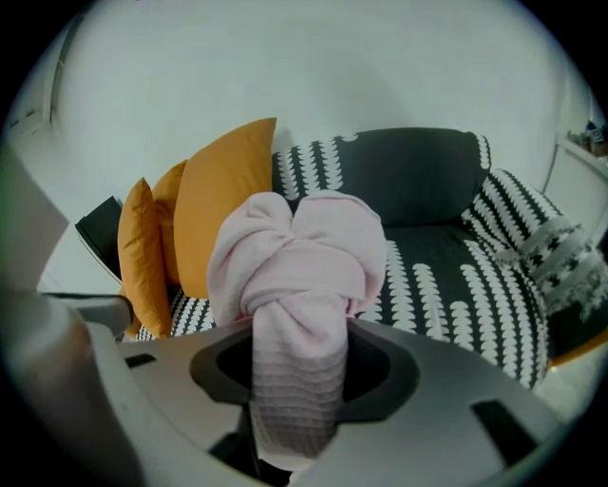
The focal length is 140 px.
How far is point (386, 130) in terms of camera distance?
28.9 cm

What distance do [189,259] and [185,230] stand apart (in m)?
0.082

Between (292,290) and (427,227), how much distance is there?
0.488 metres

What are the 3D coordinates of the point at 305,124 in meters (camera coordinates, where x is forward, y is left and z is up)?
(0.350, -0.002, 0.358)

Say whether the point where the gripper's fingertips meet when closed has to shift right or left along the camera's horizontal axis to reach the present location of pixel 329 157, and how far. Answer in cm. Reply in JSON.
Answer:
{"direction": "right", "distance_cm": 7.5}

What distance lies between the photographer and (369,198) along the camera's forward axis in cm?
38.1

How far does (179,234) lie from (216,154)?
25.6cm

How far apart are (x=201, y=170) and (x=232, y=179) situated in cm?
12.5

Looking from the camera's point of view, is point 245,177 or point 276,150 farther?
point 276,150

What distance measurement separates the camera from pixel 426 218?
1.188 ft

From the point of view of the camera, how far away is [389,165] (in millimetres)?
322

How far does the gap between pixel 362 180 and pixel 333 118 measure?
201mm

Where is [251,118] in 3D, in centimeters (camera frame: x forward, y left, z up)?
(35.0, 16.8, 40.0)

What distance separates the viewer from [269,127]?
1.072 feet

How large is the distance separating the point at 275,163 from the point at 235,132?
0.475 ft

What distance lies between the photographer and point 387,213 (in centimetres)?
39.0

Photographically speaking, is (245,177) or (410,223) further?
(410,223)

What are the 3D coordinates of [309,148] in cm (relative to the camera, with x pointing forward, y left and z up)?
(36.3, -1.3, 27.5)

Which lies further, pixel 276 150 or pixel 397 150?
pixel 276 150

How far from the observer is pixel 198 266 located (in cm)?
33.9

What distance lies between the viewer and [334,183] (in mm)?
382

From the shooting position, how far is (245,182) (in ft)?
1.031

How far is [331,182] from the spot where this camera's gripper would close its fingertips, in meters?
0.371

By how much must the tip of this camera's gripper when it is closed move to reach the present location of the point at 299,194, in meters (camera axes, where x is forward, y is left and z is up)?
(0.310, 0.008, 0.206)
